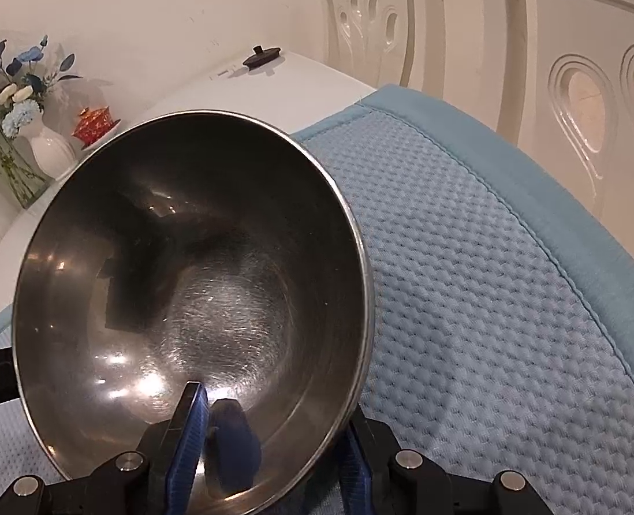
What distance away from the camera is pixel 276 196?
4.27 inches

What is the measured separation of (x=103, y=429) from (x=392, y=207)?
160 millimetres

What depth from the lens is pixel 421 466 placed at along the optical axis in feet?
0.221

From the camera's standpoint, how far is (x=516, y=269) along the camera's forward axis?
12.8cm

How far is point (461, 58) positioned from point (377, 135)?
19.3 centimetres

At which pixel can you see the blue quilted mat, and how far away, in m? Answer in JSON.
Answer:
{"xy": [519, 356], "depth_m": 0.106}

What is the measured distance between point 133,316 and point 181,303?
2.1 cm

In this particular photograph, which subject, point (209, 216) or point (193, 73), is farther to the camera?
point (193, 73)

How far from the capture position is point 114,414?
0.105m

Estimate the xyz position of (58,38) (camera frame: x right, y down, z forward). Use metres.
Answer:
(-0.528, -0.513, 0.509)

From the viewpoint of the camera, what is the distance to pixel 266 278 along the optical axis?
12.7 centimetres

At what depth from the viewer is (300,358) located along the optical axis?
11.1 centimetres

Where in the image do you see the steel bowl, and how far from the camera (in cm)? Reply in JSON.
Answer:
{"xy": [196, 310], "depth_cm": 13.4}

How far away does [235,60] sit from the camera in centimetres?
68.2

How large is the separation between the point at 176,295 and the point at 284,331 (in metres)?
0.049

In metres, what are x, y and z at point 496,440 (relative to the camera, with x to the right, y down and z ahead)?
(0.060, 0.055, 0.091)

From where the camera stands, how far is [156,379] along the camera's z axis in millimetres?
121

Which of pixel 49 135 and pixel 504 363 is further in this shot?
pixel 49 135

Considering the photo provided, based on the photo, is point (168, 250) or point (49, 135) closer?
point (168, 250)
